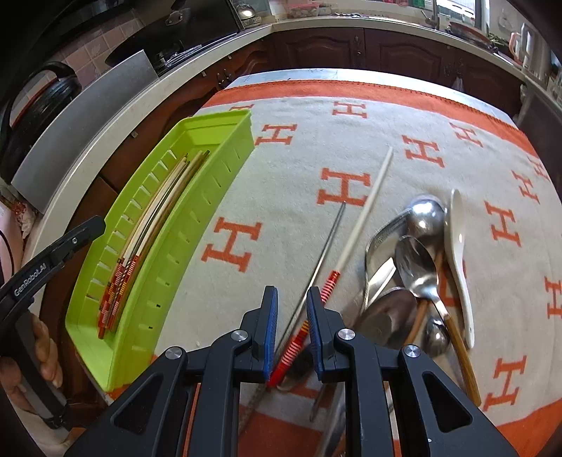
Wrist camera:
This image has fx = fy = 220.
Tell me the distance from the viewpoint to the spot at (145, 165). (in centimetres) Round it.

about 20 centimetres

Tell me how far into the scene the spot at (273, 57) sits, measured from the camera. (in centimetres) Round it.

about 62 centimetres

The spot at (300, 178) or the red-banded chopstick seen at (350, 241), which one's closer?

the red-banded chopstick seen at (350, 241)

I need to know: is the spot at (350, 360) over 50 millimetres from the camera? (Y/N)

Y

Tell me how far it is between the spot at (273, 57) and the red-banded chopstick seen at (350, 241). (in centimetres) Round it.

about 87 centimetres

